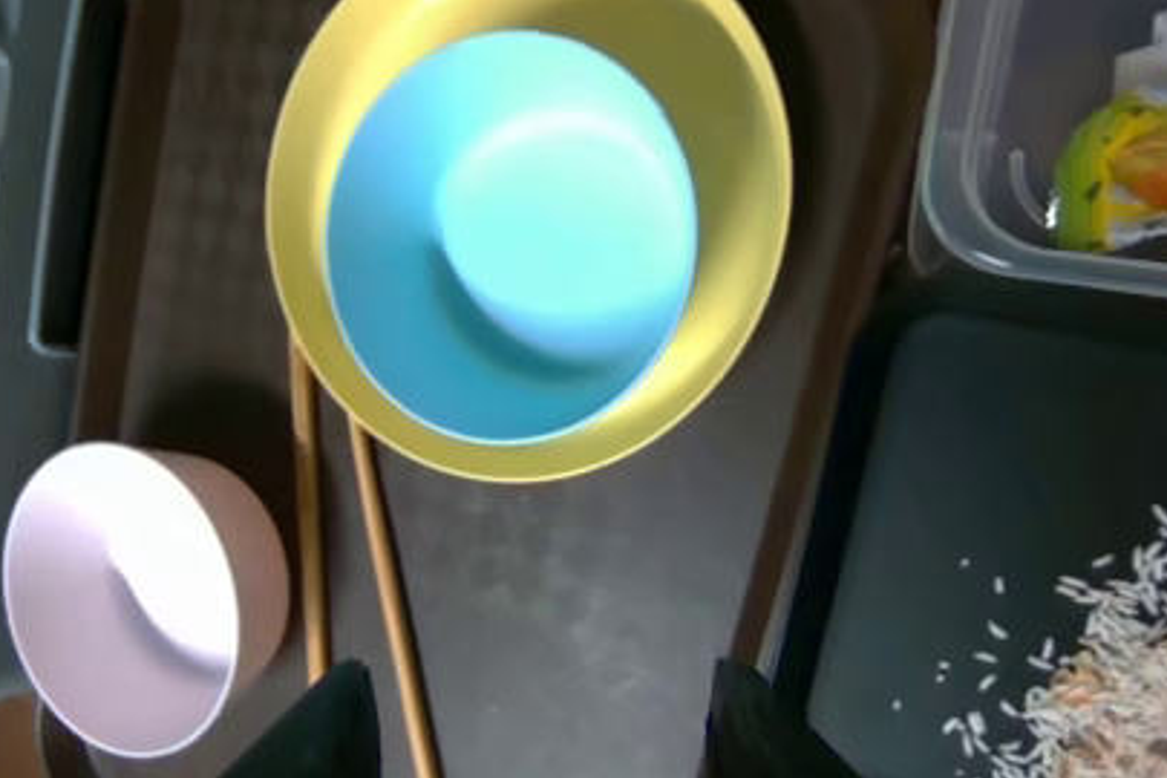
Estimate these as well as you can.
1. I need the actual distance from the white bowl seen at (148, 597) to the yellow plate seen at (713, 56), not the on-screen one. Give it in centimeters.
Roughly 31.0 centimeters.
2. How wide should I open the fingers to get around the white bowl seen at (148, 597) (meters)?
Close to 0.117 meters.
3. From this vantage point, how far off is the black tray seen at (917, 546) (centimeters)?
Approximately 27.9 centimeters.
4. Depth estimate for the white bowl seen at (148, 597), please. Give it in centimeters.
About 39.7 centimeters from the camera.
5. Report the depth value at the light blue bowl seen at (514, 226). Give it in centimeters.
I'd estimate 32.0 centimeters.
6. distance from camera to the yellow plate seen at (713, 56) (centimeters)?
Approximately 28.5 centimeters.
